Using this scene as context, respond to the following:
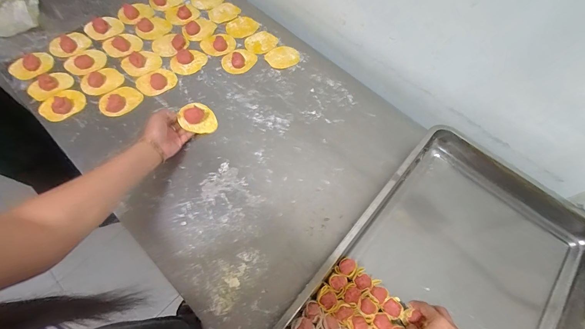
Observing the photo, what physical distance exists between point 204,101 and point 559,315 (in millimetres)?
804

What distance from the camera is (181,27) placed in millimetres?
755

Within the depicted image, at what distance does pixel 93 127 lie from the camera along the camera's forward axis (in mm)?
608

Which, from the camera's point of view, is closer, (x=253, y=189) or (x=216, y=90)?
(x=253, y=189)

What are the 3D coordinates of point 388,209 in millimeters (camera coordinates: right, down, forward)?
(193, 90, 570)

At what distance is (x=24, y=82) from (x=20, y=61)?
70 mm

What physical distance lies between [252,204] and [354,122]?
0.30 metres

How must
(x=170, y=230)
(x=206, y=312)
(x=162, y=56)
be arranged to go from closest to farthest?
1. (x=206, y=312)
2. (x=170, y=230)
3. (x=162, y=56)

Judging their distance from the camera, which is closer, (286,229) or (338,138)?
(286,229)

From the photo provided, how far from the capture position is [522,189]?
23.98 inches

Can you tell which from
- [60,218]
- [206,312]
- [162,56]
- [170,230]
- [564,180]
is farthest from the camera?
[162,56]

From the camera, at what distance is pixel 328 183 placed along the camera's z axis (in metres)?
0.58

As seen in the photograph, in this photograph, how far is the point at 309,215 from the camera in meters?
0.56

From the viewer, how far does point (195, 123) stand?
1.997 feet

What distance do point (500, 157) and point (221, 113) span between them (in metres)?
0.61

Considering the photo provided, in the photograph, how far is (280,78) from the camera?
69.9 centimetres

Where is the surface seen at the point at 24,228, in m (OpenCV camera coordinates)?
(-0.291, 0.069, 0.310)

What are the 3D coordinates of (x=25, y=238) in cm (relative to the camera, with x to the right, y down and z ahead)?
(-29.2, 8.1, 31.1)

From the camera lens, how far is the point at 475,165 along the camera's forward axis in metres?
0.65

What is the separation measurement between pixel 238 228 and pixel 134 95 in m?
0.40

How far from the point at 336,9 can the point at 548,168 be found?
0.57m

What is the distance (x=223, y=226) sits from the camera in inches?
21.07

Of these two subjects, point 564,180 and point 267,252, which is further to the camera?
point 564,180
